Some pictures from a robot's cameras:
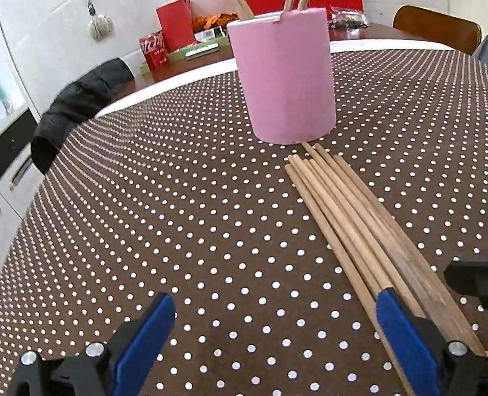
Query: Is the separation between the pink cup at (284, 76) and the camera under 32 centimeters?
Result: yes
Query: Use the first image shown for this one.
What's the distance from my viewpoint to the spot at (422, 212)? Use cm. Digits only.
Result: 12.3
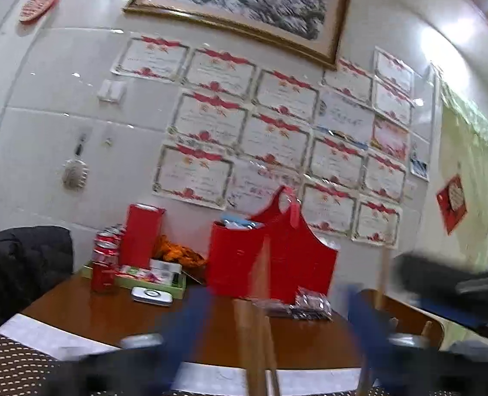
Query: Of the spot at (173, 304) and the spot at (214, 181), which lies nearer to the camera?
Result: spot at (173, 304)
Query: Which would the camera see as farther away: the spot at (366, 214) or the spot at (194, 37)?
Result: spot at (366, 214)
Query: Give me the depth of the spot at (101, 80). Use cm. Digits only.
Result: 86.4
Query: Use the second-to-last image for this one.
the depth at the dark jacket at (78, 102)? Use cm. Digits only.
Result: 59.6
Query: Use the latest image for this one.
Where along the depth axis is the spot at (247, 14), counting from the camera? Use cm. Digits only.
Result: 95.7
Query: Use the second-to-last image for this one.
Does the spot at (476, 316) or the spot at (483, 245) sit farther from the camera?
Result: spot at (483, 245)
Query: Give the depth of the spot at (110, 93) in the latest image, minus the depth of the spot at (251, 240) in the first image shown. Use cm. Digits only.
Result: 73.1
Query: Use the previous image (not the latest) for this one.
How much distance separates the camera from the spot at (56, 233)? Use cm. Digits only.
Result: 20.3
